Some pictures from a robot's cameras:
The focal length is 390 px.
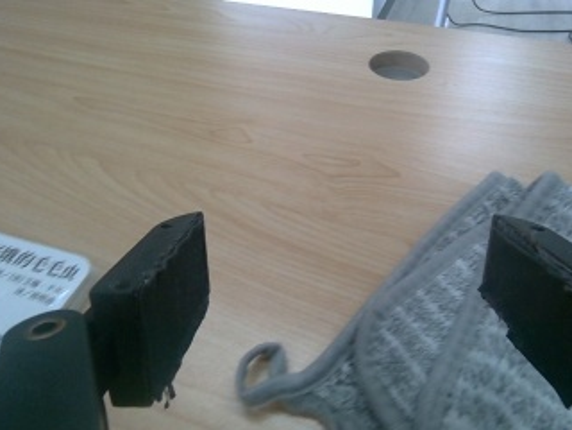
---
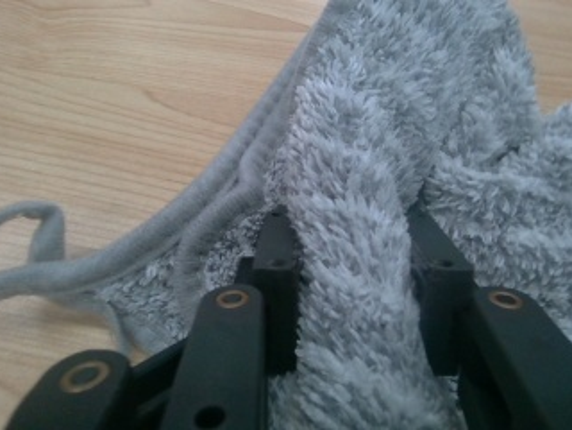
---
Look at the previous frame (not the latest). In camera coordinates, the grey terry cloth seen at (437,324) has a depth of 149 millimetres.
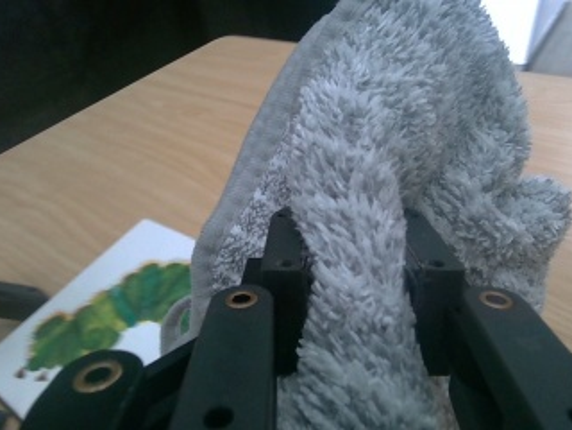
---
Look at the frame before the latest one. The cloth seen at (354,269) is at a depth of 76 millimetres.
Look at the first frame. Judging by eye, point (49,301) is 177 millimetres from the camera.
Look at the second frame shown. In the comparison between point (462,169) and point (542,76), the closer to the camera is point (462,169).
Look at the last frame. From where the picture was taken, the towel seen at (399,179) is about 95 millimetres away.
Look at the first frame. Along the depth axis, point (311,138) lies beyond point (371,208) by 45 millimetres.
